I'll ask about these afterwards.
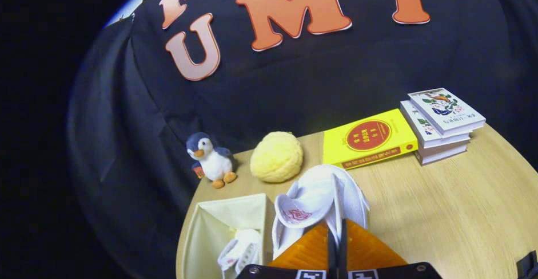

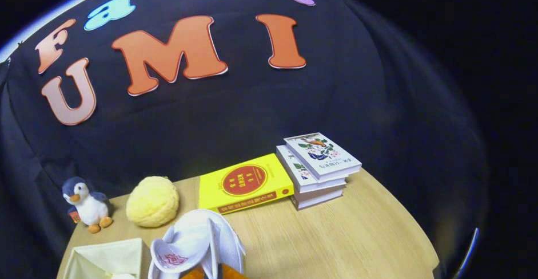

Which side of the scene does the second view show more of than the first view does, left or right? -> right
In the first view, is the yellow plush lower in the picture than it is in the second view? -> no
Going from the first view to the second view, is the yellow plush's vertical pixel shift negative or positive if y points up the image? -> negative
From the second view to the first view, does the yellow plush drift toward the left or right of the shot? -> right
